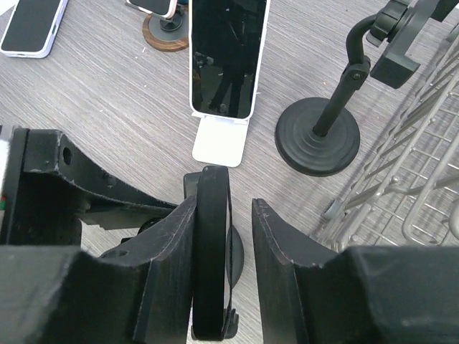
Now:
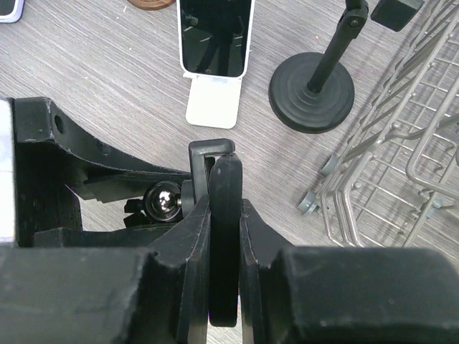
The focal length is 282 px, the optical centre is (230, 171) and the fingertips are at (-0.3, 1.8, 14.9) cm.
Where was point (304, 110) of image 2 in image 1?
[309, 152]
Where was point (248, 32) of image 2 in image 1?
[256, 77]
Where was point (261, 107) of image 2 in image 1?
[267, 148]
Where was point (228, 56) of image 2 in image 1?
[239, 95]
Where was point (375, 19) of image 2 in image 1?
[374, 76]
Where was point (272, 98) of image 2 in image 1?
[278, 139]
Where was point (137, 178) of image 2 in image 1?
[138, 212]
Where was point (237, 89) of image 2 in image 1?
[243, 130]
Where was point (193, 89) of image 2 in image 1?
[200, 128]
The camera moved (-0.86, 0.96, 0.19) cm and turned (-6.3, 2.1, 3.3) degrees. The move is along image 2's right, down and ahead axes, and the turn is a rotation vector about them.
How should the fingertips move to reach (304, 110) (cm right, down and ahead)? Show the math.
Match in image 1: (309, 152)
Lens distortion: small
Corrected for the turn = (309, 152) rotated by (6.3, -2.1, -3.3) degrees = (297, 117)
Disparity in x = 297 - 304 = -7 px, too small to triangulate
Depth ≈ 35.2 cm
Right of the camera = (x - centre x) × depth / focal length = (304 - 230) × 35.2 / 282 = 9.2 cm
Down from the camera = (y - centre y) × depth / focal length = (110 - 171) × 35.2 / 282 = -7.6 cm
From the fingertips = (right, down, depth) - fingertips = (9.2, -7.6, 35.2) - (-0.3, 1.8, 14.9) = (9.5, -9.4, 20.3) cm
Between the fingers? no
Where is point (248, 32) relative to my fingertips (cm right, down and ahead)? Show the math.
Match in image 1: (256, 77)
Lens distortion: small
Corrected for the turn = (256, 77) rotated by (6.3, -2.1, -3.3) degrees = (240, 40)
Disparity in x = 240 - 248 = -8 px, too small to triangulate
Depth ≈ 28.1 cm
Right of the camera = (x - centre x) × depth / focal length = (248 - 230) × 28.1 / 282 = 1.8 cm
Down from the camera = (y - centre y) × depth / focal length = (32 - 171) × 28.1 / 282 = -13.9 cm
From the fingertips = (right, down, depth) - fingertips = (1.8, -13.9, 28.1) - (-0.3, 1.8, 14.9) = (2.1, -15.7, 13.2) cm
Between the fingers? no
